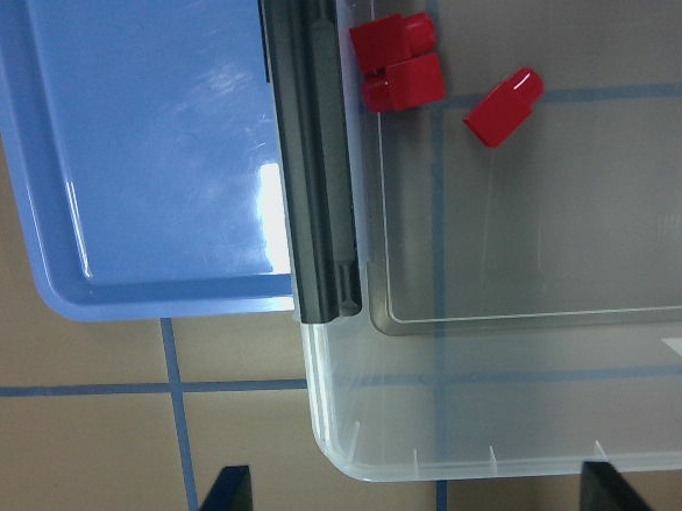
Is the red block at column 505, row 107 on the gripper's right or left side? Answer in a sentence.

Relative to my fingers, the red block at column 505, row 107 is on my right.

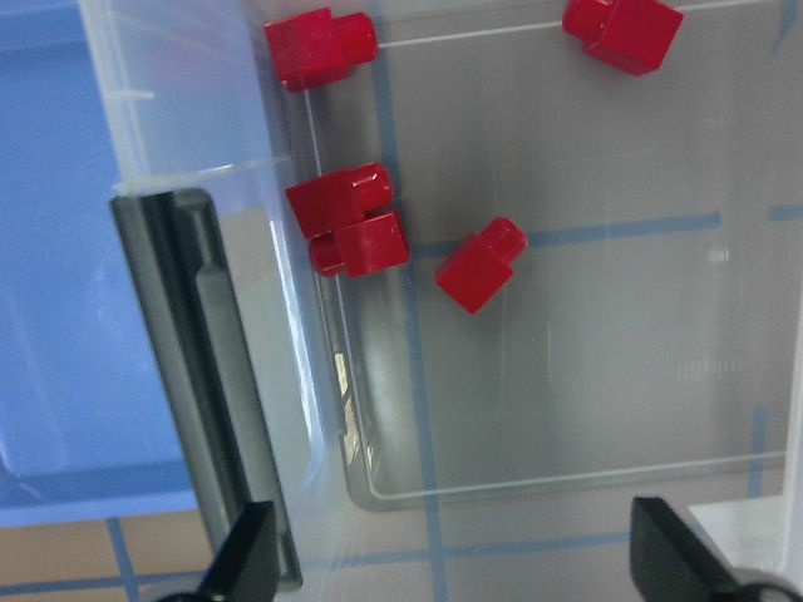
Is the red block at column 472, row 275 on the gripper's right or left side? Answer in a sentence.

Relative to my fingers, the red block at column 472, row 275 is on my right.

